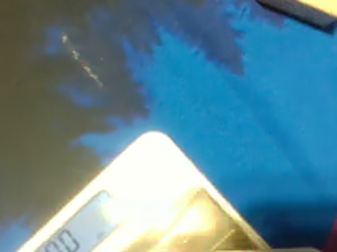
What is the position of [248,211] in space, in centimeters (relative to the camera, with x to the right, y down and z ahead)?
(3.2, 3.4, 28.5)

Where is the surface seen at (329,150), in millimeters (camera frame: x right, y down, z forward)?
(63, 10, 285)

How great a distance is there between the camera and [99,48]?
0.286m

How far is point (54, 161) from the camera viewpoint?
0.285 meters

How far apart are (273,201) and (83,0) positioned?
10.9 cm

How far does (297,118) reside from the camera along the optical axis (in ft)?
0.936

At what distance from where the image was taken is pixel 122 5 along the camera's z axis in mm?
286

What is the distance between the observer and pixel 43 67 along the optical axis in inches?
11.24

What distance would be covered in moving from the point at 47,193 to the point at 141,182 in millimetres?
40

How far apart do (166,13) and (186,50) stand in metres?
0.016

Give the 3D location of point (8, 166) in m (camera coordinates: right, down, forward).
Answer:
(-0.064, 0.016, 0.285)

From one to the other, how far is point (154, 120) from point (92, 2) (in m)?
0.053

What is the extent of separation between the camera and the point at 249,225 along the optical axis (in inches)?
11.20

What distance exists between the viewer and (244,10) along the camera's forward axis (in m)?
0.286

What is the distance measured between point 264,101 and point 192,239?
0.202ft

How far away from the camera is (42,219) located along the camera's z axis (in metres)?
0.285

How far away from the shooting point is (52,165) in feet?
0.936

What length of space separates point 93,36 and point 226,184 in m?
0.079
